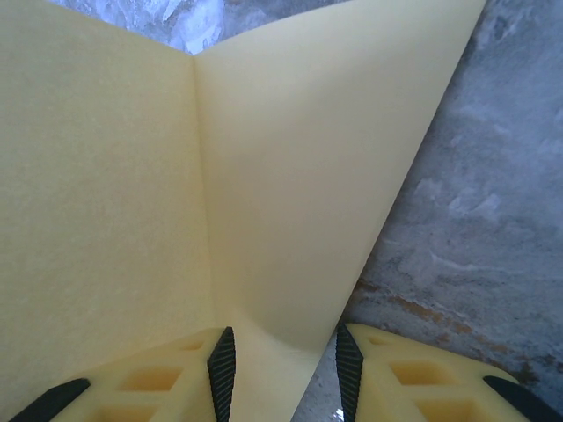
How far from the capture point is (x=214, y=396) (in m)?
0.072

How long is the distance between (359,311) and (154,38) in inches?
5.16

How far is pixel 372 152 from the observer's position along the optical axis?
0.074 m

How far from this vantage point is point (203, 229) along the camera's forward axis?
0.105 m

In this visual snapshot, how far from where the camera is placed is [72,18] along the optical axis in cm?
7.3

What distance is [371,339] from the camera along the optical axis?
8.0 cm

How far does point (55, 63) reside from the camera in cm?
7.0

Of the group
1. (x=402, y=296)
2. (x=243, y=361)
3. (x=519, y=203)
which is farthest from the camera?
(x=243, y=361)

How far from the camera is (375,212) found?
0.257ft

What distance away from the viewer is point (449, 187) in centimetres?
6.9

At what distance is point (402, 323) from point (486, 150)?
44 mm

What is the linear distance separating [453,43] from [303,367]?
3.77 inches

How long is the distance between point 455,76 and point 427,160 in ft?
0.054

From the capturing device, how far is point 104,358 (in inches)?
2.77

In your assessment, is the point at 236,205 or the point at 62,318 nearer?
the point at 62,318

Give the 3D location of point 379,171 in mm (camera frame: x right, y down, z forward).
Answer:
(21, -9, 75)

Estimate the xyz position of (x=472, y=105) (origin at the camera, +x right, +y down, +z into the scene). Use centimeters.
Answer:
(3.5, -2.0, 6.3)

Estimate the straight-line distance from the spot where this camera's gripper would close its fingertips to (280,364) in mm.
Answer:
26

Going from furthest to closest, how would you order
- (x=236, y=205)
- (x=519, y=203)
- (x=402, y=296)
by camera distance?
(x=236, y=205), (x=402, y=296), (x=519, y=203)

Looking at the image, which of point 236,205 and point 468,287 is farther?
point 236,205

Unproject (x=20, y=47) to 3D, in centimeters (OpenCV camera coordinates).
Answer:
(-5.1, -3.2, 6.6)

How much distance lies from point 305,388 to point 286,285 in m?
0.038

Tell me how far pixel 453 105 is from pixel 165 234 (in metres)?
0.072

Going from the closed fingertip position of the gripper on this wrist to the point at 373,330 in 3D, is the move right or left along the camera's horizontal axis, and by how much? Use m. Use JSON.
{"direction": "right", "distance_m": 0.021}

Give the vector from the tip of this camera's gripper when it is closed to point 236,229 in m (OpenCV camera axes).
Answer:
(-0.015, -0.030, 0.012)

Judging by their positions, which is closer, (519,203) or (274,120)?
(519,203)

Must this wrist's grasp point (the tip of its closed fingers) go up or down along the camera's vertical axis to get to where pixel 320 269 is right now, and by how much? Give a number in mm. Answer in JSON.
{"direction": "up", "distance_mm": 20}
